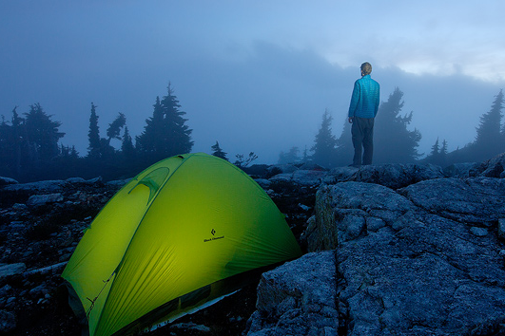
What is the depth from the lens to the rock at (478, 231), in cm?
337.3
